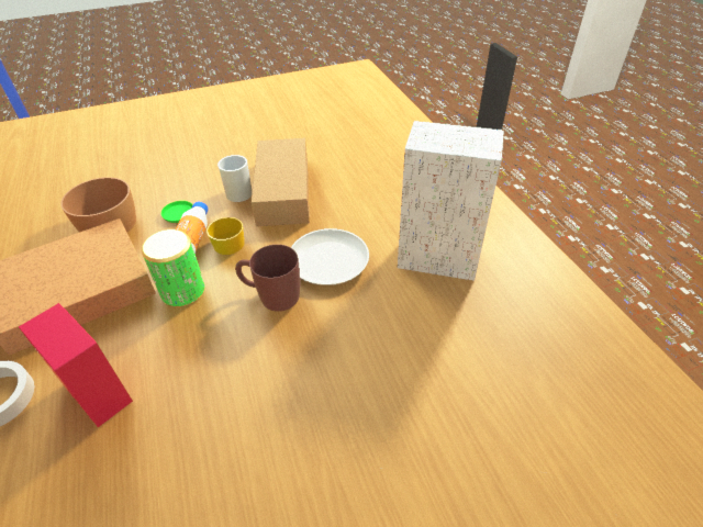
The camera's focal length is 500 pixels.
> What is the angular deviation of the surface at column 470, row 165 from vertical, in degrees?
0°.
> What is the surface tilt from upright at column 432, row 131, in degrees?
90°.
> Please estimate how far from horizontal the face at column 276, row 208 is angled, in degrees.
90°.
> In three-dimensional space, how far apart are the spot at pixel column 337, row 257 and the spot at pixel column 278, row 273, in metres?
0.115 m.
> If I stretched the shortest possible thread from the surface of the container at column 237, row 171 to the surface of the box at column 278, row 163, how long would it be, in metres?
0.012 m.
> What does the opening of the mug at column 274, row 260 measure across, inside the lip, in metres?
0.074 m.
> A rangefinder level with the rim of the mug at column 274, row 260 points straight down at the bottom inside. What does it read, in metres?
0.077 m.
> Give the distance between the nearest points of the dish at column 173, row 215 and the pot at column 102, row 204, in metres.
0.047 m.
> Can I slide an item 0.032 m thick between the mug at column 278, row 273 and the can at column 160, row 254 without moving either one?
Yep.
